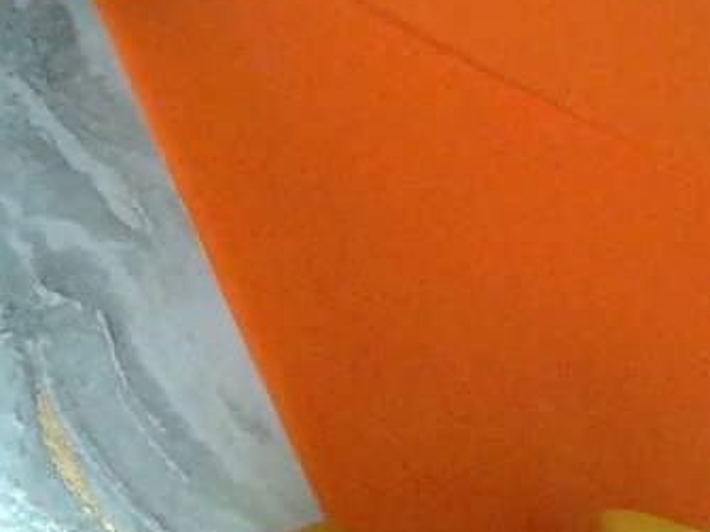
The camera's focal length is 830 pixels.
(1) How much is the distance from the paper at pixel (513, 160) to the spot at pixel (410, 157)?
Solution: 1.3cm.
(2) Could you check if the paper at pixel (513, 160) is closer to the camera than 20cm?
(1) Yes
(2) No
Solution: (1)
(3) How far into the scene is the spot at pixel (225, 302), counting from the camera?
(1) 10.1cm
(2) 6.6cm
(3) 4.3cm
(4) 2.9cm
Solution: (1)
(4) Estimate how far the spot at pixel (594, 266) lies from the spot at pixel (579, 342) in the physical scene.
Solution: 0.9cm.
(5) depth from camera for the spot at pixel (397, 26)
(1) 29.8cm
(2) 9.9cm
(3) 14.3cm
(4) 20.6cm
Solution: (2)
